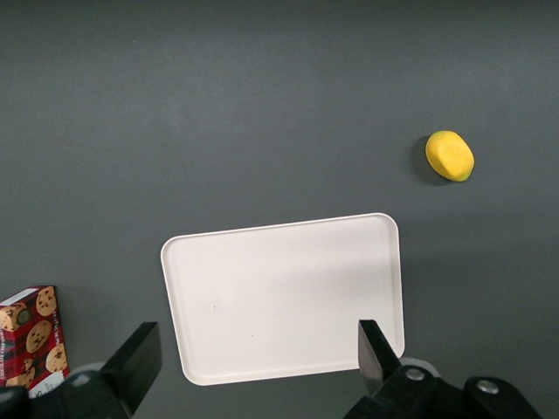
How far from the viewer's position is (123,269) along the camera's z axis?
0.549 m

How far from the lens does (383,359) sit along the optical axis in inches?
4.49

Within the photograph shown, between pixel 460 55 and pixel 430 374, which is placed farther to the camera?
pixel 460 55

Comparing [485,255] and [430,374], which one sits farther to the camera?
[485,255]

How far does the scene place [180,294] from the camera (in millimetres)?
556

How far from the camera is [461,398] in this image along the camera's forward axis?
98 millimetres

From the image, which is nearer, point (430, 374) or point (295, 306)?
point (430, 374)

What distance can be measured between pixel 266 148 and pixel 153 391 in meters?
0.462

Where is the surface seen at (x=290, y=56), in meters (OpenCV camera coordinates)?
(0.012, -0.231, 0.494)

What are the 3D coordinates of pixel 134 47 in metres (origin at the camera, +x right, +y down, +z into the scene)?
(-0.216, -0.243, 0.491)

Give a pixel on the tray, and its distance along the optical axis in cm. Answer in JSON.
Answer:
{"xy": [279, 289], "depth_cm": 55.5}

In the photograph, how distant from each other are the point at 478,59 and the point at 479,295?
1.213 ft

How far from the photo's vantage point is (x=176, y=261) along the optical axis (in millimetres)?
545

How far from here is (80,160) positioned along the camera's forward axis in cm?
51.8

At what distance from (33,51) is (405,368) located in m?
0.624

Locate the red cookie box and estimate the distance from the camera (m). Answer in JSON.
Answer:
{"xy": [34, 336], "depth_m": 0.515}

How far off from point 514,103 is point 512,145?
0.203 feet

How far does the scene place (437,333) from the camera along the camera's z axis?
1.866ft

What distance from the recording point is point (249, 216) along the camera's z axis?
1.753 feet
